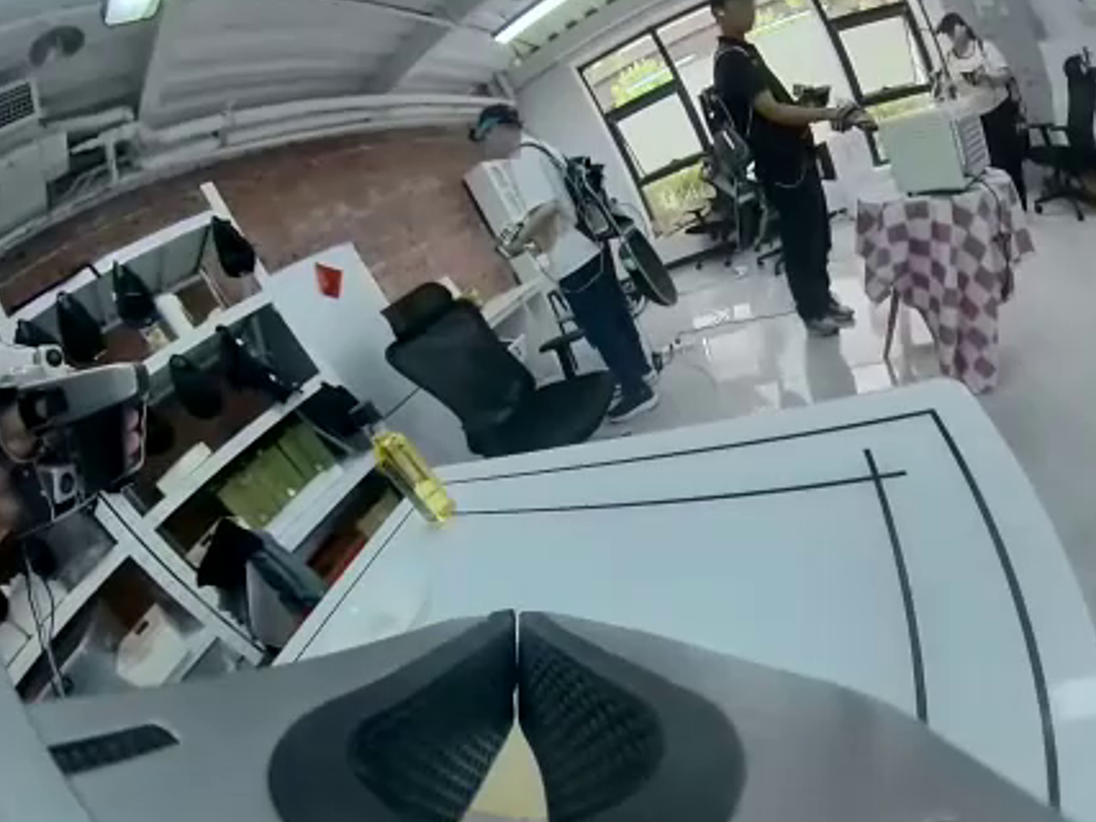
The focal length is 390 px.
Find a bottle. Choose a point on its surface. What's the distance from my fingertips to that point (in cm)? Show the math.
Where the fingertips would meet: pixel (484, 604), depth ≈ 10.7 cm
Bottle: pixel (401, 463), depth ≈ 56.4 cm
Ahead = object depth - fingertip depth = 56.4 - 10.7 = 45.7 cm
Right of the fingertips ≈ -15.2 cm
Down from the fingertips ≈ 0.9 cm
Distance = sqrt(ahead^2 + right^2 + down^2) = sqrt(45.7^2 + (-15.2)^2 + 0.9^2) = 48.2 cm
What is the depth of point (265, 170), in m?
2.222
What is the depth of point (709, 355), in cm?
238.9
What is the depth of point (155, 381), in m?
1.349
